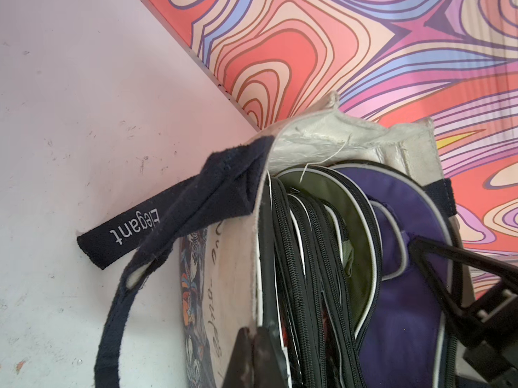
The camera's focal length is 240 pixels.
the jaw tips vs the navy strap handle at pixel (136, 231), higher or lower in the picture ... Lower.
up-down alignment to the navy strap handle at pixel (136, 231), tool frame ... 0.036 m down.
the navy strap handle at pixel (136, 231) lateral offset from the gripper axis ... 0.110 m left.
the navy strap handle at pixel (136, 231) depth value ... 0.233 m.
